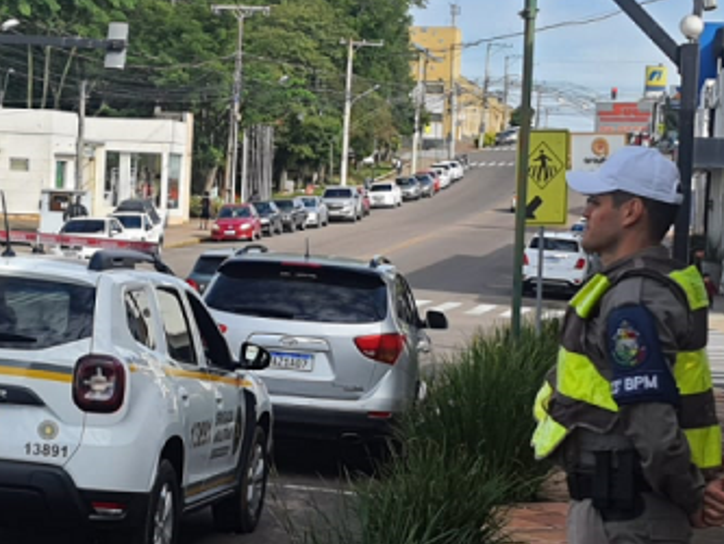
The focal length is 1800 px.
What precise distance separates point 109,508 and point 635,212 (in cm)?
477

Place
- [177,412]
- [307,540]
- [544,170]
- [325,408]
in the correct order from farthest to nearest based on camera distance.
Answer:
[544,170], [325,408], [177,412], [307,540]

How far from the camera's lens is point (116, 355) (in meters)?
9.04

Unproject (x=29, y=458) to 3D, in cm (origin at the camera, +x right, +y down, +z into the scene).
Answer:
(-164, 92, 881)

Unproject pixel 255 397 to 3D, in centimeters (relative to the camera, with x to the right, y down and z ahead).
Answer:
(-70, 82, 1182)

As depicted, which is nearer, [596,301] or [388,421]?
[596,301]

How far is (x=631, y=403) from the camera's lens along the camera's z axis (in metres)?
4.54

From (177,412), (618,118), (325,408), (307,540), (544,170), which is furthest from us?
(618,118)

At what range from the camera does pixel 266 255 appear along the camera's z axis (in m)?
15.1

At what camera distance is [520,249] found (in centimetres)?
2089

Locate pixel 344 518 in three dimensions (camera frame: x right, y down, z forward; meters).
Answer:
(-0.08, 1.20, 8.77)

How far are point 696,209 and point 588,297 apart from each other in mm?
57449

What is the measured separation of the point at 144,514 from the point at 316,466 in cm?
640

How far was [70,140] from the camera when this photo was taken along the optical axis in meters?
76.5

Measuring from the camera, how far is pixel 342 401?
14.2m

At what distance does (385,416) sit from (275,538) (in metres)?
2.70

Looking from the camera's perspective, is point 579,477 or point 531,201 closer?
point 579,477

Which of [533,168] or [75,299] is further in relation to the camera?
[533,168]

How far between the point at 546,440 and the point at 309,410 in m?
9.57

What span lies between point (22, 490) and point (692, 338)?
4.90 meters

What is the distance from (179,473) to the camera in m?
9.79

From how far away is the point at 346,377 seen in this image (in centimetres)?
1417

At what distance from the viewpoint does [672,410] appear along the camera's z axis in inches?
179
